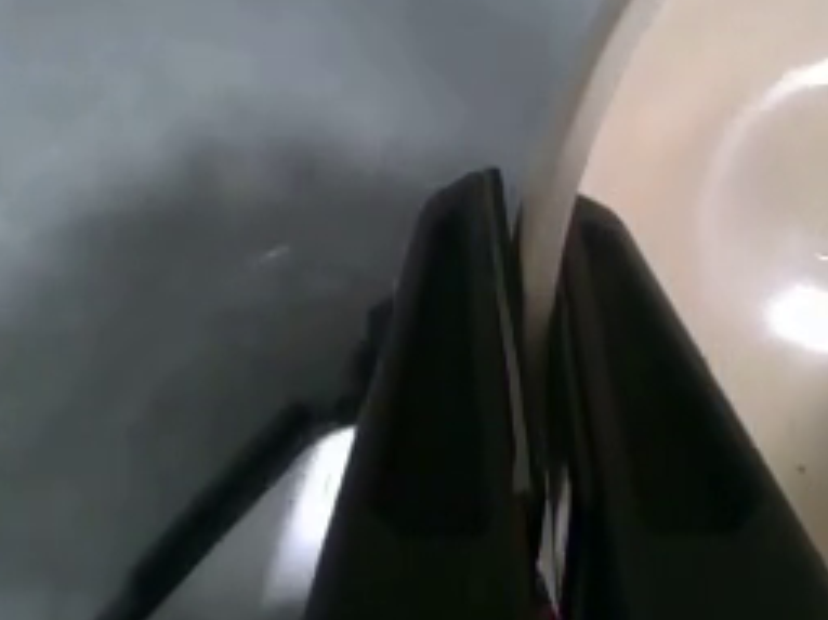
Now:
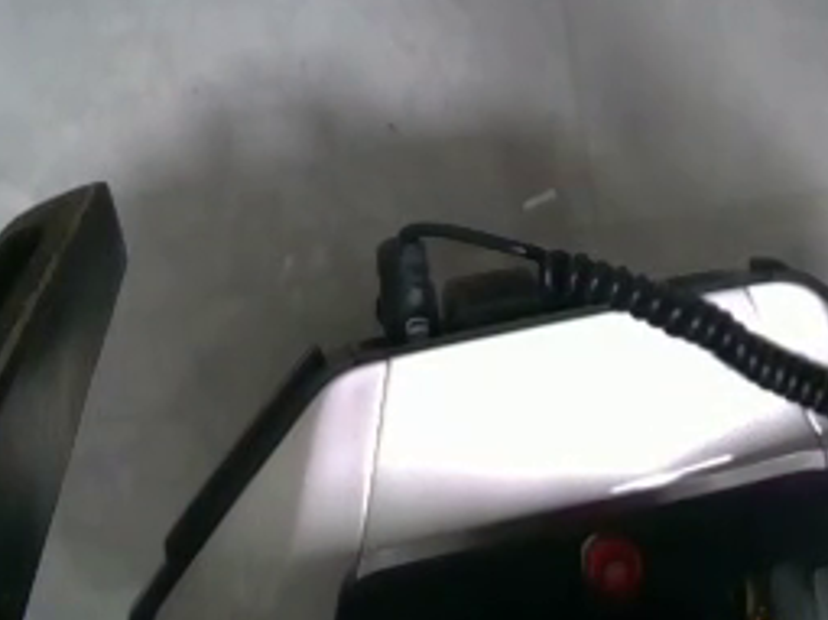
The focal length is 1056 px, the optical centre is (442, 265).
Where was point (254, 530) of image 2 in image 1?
[224, 577]
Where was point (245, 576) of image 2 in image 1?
out of view
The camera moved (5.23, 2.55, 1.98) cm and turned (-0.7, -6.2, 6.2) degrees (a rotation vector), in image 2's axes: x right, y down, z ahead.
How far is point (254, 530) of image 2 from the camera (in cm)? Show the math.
In image 1: (224, 577)
Lens distortion: small
With the camera's turn undone = (224, 577) rotated by (0.7, 6.2, -6.2) degrees = (375, 574)
Parallax in x = 375 - 254 = 121 px
Pixels from centre = 375 - 442 = -67 px
Depth = (focal length * move right - pixels from centre * move ahead) / parallax = (1056 * 5.23 - (-67) * 1.98) / 121 = (5522.88 - (-132.66)) / 121 = 5655.54 / 121 = 46.7 cm
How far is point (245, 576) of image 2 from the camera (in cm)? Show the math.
In image 1: out of view, so can't triangulate
Depth ≈ 47.5 cm
